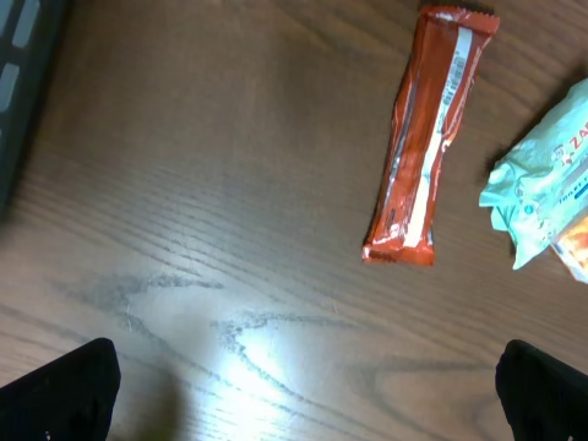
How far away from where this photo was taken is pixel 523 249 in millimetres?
273

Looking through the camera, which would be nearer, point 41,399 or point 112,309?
point 41,399

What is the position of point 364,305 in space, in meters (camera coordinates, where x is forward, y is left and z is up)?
(0.301, -0.054, -0.065)

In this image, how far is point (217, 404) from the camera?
0.310 metres

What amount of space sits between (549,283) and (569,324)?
4.1cm

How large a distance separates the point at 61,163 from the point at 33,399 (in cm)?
24.0

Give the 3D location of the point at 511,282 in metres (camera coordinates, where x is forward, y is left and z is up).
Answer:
(0.304, -0.170, -0.048)

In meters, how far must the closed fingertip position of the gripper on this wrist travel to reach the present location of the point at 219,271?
0.204

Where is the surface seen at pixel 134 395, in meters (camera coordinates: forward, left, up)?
(0.306, 0.122, -0.133)

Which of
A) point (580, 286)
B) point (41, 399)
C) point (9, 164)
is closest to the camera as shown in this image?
point (41, 399)

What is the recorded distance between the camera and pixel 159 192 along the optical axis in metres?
0.279

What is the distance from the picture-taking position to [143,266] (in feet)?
0.944

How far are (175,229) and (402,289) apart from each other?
173mm

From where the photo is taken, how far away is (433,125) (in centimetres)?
25.5

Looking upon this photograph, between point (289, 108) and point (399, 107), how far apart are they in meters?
0.074

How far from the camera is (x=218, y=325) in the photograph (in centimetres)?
29.9

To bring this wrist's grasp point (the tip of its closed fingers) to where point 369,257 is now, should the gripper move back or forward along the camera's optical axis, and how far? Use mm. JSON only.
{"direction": "forward", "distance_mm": 187}

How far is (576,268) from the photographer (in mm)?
277

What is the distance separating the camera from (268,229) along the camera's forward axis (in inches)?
11.30

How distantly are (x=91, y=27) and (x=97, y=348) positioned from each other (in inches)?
9.52

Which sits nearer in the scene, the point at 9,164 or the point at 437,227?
the point at 9,164

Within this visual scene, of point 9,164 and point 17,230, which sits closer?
point 9,164

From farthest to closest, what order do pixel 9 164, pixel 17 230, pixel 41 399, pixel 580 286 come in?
pixel 580 286, pixel 17 230, pixel 9 164, pixel 41 399

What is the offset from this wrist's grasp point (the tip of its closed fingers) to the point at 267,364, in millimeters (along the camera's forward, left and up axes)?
(211, 22, -77)

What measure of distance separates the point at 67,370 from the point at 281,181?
0.695 feet

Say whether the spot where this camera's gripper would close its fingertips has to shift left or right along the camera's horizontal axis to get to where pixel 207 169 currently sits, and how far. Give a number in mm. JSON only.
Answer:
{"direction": "left", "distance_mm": 62}

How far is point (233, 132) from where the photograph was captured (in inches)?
10.78
